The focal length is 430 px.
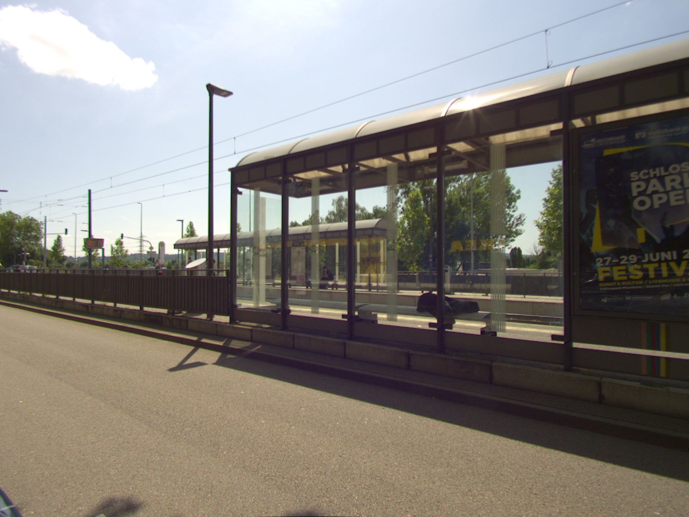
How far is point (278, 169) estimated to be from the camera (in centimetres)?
715

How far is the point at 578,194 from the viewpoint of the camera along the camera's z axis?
4476 mm

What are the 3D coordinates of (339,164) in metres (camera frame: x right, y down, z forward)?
(-0.09, -1.34, 6.31)

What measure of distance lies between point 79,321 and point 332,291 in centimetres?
1275

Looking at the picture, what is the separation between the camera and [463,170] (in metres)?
7.06

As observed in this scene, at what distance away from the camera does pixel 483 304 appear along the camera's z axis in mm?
14556

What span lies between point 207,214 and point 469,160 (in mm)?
4963

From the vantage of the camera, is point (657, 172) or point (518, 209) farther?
point (518, 209)

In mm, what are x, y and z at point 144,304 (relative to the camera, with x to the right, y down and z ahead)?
(-4698, 1043, 9728)

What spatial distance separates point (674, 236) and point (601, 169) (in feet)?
2.81

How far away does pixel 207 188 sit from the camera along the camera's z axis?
8.42m

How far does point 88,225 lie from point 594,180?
45.9 m

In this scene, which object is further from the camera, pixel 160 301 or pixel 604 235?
pixel 160 301

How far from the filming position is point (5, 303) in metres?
15.1

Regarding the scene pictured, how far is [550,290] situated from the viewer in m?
16.5

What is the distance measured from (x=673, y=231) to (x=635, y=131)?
37.5 inches

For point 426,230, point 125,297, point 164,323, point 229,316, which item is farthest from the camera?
point 426,230

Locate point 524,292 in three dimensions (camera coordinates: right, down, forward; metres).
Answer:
(6.81, 1.27, 16.96)

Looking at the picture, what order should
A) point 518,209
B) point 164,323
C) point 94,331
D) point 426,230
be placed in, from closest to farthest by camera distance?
point 518,209 → point 164,323 → point 94,331 → point 426,230

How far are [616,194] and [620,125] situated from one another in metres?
0.64

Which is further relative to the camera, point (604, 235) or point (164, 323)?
point (164, 323)

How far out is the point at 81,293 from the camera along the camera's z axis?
12.0 metres

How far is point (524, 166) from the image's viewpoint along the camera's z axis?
6606 millimetres
